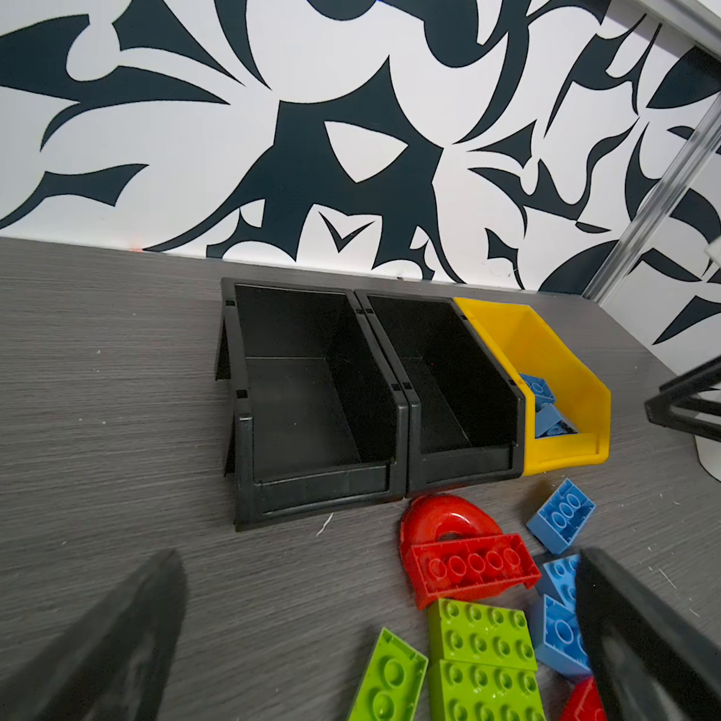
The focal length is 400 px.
**Question:** Is the pixel column number of the yellow bin seen at (x=518, y=336) lower than that of the image's centre column?
**Answer:** No.

**Question:** If the image were rotated 180 degrees, which side would the yellow bin seen at (x=518, y=336) be on, right or left?
**Answer:** Left.

**Question:** If the robot grabbed at the view's centre and missed the blue lego seen at (x=559, y=521), on which side of the blue lego seen at (x=559, y=521) did that attempt land, left or right?
**Answer:** Left.

**Question:** Pulling the blue brick seen at (x=559, y=572) to centre it in the picture: is the leading edge its right or left side?
**Answer:** Left.

